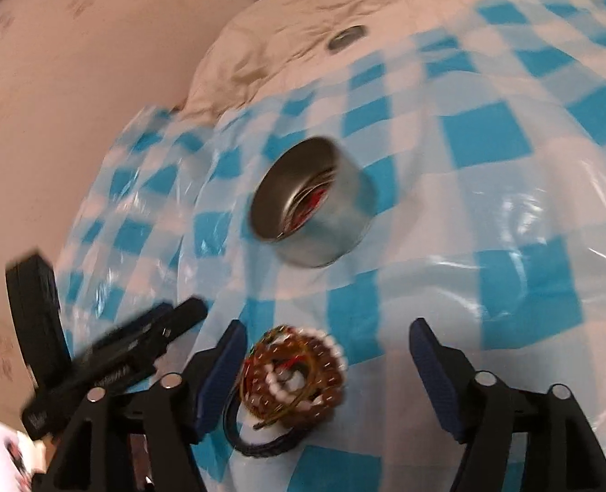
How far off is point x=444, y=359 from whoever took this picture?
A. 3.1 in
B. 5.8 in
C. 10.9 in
A

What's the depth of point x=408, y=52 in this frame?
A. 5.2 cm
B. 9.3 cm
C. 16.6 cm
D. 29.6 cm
D

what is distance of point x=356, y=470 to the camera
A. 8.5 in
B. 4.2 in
B

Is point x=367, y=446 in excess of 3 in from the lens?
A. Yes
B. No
A

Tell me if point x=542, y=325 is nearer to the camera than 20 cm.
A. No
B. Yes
B

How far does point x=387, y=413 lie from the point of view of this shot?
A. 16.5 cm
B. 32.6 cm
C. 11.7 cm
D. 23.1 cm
C

